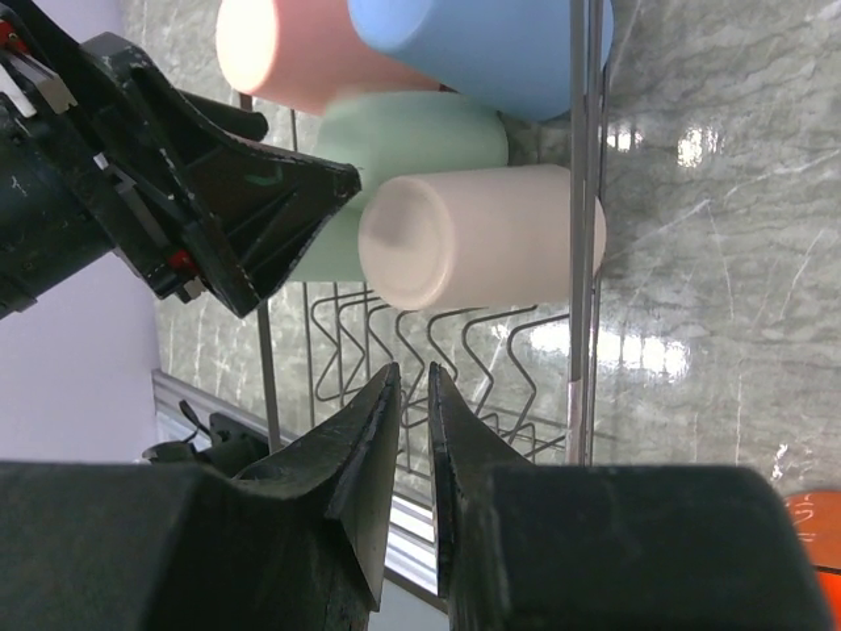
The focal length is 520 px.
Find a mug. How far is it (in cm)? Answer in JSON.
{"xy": [463, 239], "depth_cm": 21.6}
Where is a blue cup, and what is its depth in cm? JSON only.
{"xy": [501, 51], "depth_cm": 23.8}
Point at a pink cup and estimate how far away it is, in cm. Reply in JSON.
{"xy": [293, 53], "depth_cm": 28.0}
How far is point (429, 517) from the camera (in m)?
0.473
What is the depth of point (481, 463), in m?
0.080
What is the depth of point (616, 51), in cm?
30.9
